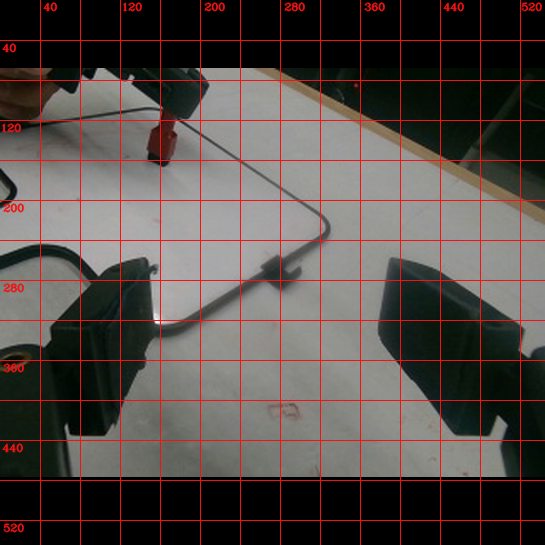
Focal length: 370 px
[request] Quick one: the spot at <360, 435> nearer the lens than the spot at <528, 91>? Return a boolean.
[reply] True
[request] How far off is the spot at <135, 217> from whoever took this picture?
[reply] About 21.4 centimeters.
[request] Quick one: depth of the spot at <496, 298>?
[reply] About 26.7 centimeters.
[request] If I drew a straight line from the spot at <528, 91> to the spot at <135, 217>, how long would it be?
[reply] About 161.1 centimeters.
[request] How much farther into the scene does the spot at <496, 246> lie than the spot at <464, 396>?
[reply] About 24.4 centimeters.
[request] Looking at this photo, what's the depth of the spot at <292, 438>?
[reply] About 15.2 centimeters.
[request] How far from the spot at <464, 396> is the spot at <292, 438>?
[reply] About 9.2 centimeters.
